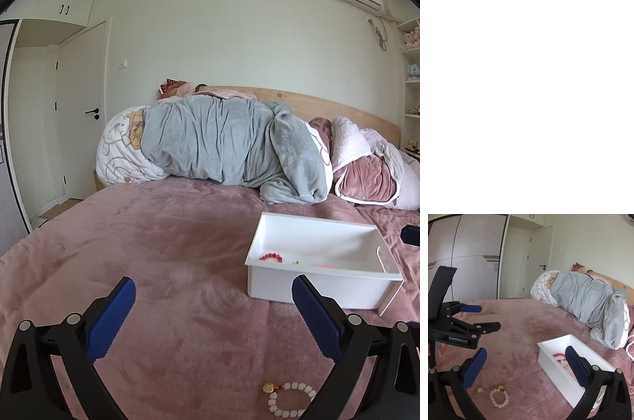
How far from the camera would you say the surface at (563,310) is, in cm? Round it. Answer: 96 cm
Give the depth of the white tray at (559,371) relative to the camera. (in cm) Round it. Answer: 24 cm
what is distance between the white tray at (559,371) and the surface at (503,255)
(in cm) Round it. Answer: 256 cm
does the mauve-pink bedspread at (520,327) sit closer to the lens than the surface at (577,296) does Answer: Yes
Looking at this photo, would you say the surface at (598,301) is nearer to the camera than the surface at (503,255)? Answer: Yes
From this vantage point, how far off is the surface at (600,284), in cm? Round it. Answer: 68 cm
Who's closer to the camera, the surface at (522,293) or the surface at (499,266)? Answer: The surface at (499,266)
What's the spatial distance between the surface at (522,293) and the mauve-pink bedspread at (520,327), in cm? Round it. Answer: 236 cm
